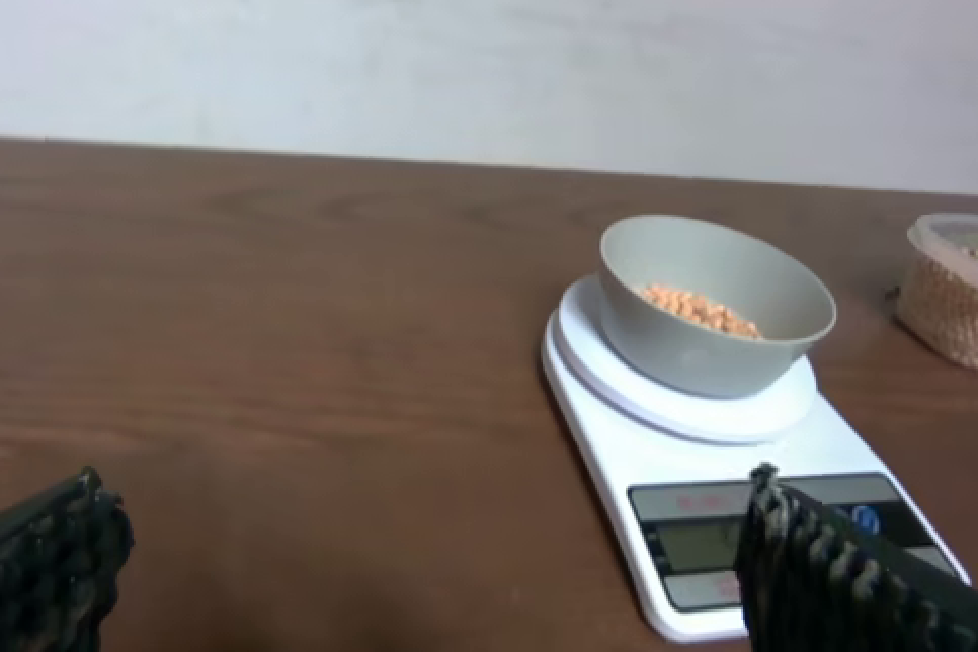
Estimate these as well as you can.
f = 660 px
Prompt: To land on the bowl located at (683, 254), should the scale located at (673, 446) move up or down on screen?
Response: Up

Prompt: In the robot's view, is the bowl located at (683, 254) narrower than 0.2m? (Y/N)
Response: Y

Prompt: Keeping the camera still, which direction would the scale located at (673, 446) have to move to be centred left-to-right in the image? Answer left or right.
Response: Left

